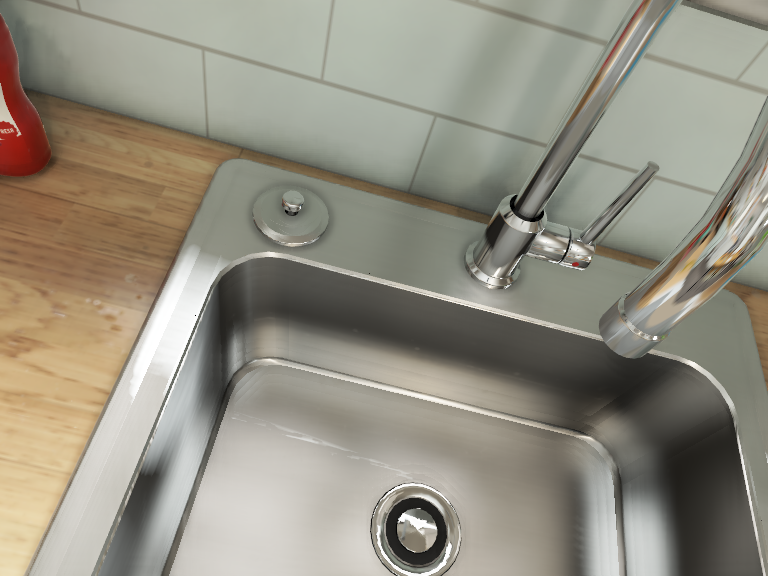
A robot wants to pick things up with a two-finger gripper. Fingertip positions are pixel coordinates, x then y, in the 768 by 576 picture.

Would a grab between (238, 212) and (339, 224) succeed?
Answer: Yes

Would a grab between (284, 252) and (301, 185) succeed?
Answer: Yes

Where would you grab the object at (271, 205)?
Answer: [[239, 210], [339, 222]]

